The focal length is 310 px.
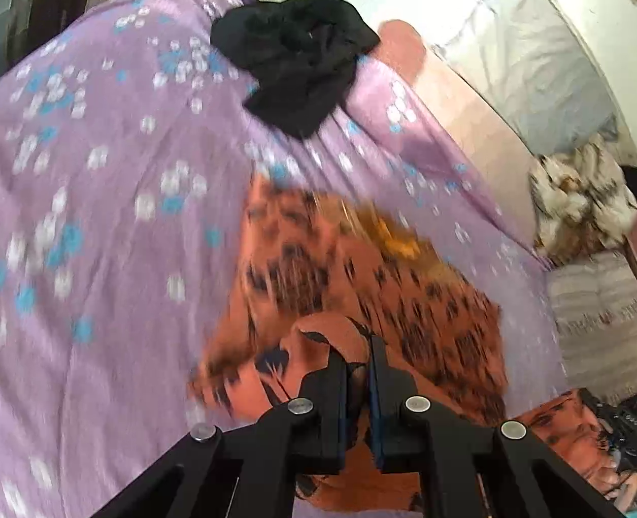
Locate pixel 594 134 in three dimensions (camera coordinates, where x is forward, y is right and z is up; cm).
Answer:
(63.9, 86.6, 41.3)

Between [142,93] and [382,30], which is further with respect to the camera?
[382,30]

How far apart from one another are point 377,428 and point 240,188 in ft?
1.05

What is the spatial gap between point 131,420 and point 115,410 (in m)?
0.01

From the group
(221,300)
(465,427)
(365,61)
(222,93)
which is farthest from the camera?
(365,61)

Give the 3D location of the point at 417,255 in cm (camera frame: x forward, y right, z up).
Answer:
(43.4, 14.3, 0.5)

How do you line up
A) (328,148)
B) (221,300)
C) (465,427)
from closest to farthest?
(465,427), (221,300), (328,148)

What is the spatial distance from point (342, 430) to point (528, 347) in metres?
0.69

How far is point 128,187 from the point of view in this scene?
0.886ft

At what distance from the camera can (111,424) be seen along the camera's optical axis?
0.555 feet

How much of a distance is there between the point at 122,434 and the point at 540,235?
1.03 m

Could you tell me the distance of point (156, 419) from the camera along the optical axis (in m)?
0.19

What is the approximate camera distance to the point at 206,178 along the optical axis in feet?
1.08

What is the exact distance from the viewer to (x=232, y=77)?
425 mm

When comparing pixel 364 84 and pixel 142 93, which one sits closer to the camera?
pixel 142 93

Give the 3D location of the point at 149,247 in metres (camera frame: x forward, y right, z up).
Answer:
(0.258, -0.157, 0.011)

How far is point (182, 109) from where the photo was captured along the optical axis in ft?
1.15

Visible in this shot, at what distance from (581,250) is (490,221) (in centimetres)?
44.6

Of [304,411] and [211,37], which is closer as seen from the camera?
[304,411]

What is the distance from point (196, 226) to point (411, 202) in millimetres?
393

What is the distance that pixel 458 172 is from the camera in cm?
63.1

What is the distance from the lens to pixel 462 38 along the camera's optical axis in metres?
0.55

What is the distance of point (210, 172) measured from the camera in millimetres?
334
